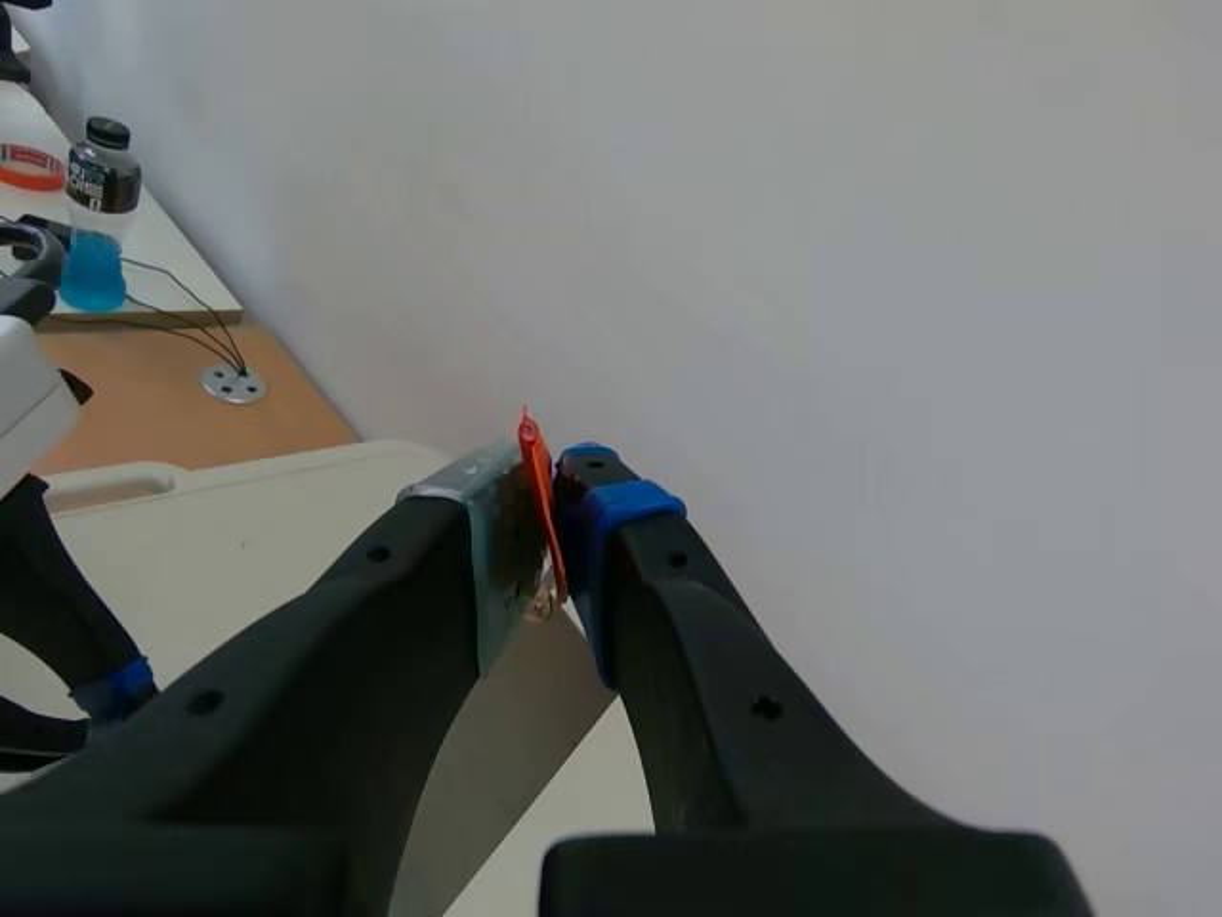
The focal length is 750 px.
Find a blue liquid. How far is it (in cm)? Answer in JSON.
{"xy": [96, 287], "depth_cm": 89.0}
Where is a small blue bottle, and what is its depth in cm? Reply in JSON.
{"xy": [104, 172], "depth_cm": 79.9}
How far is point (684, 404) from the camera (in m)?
0.654
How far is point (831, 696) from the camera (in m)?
0.614
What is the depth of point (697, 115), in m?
0.599
